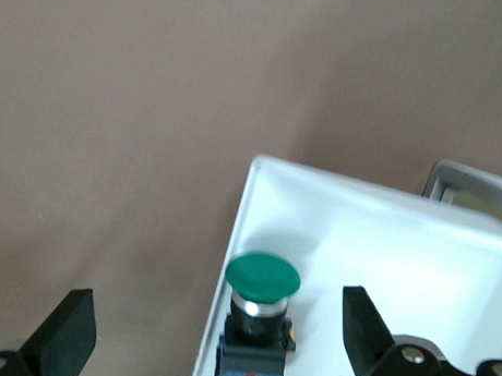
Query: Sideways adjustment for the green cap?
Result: 1.9 cm right.
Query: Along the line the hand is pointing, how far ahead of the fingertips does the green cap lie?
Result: 4.7 cm.
